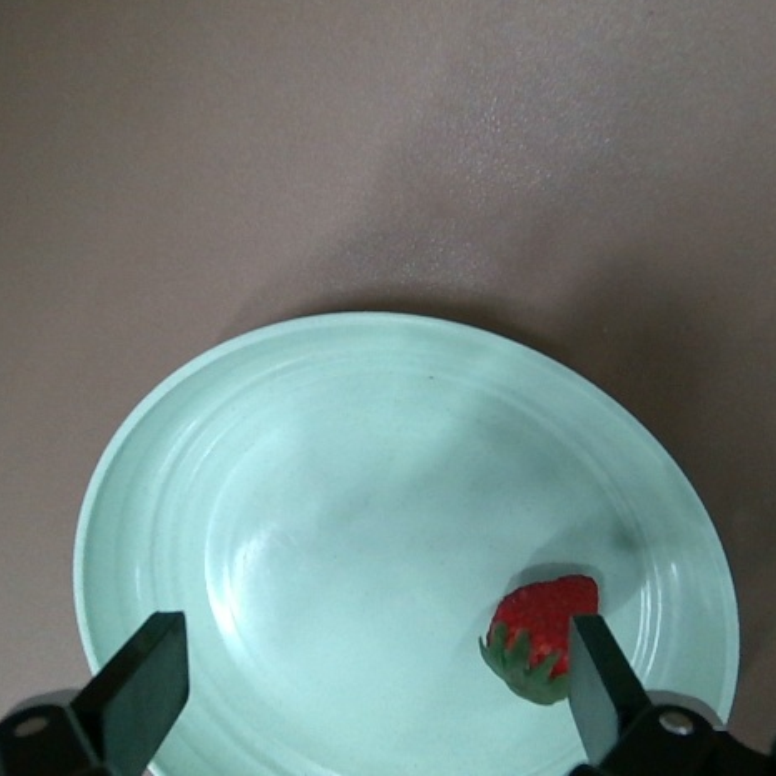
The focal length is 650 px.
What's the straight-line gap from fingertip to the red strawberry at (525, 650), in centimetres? 4.7 cm.
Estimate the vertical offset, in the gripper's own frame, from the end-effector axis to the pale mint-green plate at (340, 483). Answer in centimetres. 2.8 cm up.
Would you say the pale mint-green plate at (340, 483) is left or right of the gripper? Left.
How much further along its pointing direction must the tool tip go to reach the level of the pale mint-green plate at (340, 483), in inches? 1.5 in.
